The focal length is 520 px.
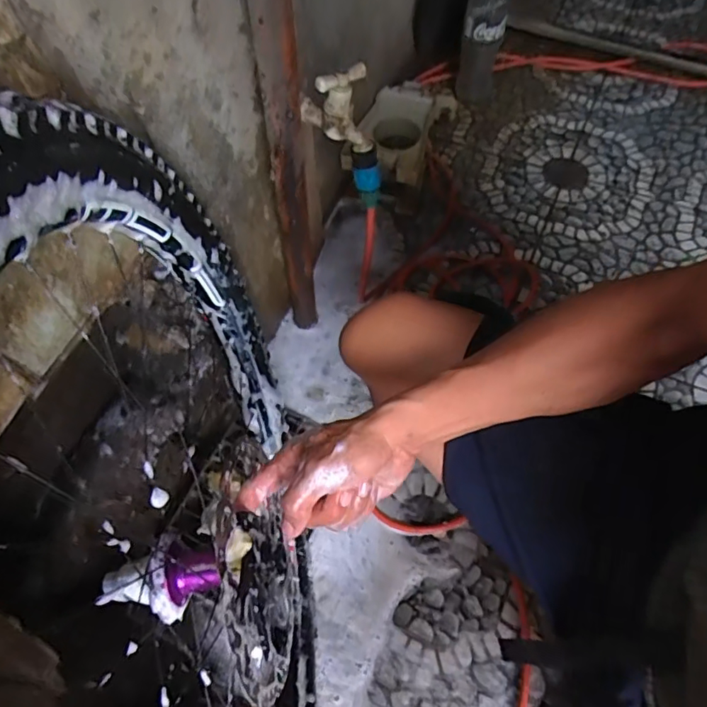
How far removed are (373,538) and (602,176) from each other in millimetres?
883

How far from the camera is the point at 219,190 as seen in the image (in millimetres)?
612

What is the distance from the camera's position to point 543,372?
0.392 metres

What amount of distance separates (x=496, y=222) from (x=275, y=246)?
1.589 feet

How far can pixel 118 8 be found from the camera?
40.4 centimetres

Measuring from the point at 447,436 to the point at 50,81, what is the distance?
46.3 centimetres

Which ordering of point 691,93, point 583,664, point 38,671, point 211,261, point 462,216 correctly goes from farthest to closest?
point 691,93 → point 462,216 → point 211,261 → point 583,664 → point 38,671

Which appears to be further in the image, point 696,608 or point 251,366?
point 251,366

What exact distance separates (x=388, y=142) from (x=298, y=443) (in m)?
0.855

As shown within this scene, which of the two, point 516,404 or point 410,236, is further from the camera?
point 410,236

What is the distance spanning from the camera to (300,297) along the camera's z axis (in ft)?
2.789

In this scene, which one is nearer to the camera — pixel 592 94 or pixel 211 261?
pixel 211 261

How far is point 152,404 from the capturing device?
2.294ft

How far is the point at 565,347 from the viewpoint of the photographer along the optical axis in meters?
0.382

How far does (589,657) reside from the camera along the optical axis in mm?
440

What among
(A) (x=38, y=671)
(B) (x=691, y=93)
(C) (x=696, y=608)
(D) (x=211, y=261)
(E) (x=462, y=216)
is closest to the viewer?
(C) (x=696, y=608)

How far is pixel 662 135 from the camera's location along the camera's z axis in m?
1.138

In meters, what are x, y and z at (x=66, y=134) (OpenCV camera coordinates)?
(-0.164, -0.125, 0.297)

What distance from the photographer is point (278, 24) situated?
1.619 ft

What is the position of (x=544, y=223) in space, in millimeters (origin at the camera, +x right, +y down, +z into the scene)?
(383, -261, 1039)

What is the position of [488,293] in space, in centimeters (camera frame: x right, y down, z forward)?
(24.9, -11.0, 95.6)

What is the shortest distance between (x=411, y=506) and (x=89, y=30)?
0.683m

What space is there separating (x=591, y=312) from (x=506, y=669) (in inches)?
21.22
